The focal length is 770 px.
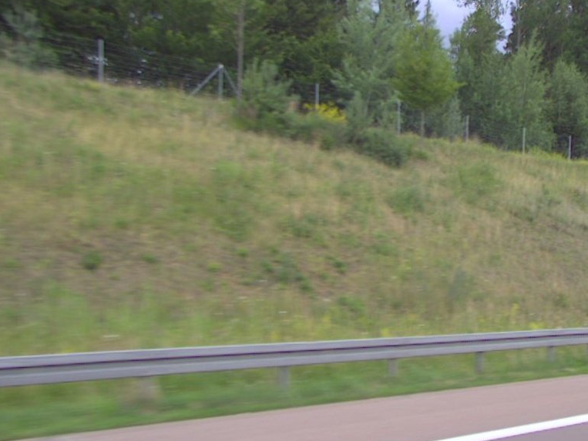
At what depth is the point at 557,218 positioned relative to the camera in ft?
103

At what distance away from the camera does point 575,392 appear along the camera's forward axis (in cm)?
1062

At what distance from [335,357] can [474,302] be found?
32.7 feet

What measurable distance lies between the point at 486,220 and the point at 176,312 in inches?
636

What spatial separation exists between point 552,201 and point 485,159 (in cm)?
526

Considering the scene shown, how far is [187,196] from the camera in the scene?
20202mm

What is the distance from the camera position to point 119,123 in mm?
23848

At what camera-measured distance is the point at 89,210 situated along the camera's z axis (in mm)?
17972

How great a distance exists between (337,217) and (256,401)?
13.4 meters

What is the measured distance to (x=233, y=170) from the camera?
22596 millimetres

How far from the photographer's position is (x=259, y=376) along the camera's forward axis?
1214 cm

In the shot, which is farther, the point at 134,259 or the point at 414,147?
the point at 414,147

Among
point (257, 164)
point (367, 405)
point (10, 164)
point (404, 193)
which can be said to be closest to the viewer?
point (367, 405)

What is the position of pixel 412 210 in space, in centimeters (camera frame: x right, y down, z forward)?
(406, -35, 2580)

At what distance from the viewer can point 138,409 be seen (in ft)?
29.2

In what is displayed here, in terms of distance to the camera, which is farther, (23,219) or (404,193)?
(404,193)

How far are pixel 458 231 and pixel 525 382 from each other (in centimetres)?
1356

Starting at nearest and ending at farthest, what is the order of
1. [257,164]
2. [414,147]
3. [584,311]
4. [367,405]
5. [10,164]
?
[367,405] < [10,164] < [584,311] < [257,164] < [414,147]

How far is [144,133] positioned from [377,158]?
34.1ft

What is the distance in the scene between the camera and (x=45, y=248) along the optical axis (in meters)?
15.9

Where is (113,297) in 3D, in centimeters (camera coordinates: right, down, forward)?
(-338, 143, 1494)

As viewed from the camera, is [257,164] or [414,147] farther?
[414,147]

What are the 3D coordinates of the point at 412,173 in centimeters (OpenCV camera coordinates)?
(476, -182, 3031)
